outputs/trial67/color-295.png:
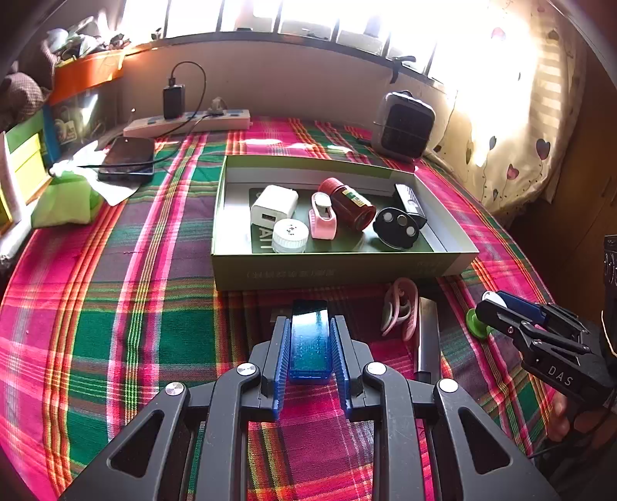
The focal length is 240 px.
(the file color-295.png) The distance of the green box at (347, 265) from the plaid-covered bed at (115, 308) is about 0.169 m.
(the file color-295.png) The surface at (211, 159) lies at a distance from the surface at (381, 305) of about 0.268 m.
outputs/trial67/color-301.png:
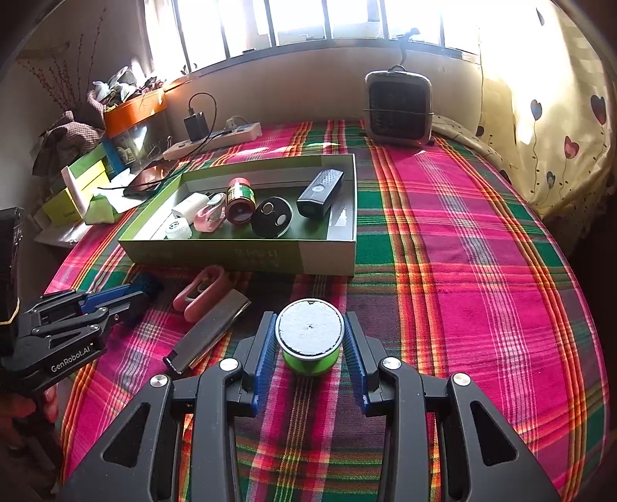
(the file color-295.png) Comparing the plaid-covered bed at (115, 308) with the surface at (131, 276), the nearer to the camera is the plaid-covered bed at (115, 308).
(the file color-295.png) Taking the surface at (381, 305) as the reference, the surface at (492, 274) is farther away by 0.062 m.
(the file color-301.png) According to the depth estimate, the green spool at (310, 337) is 0.108 m from the camera.
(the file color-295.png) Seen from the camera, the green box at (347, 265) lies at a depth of 0.159 m.
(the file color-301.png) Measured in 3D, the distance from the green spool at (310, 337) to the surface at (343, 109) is 0.568 m.
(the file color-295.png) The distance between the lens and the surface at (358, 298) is 0.174 m.
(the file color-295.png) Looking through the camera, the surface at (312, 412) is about 0.114 m away.
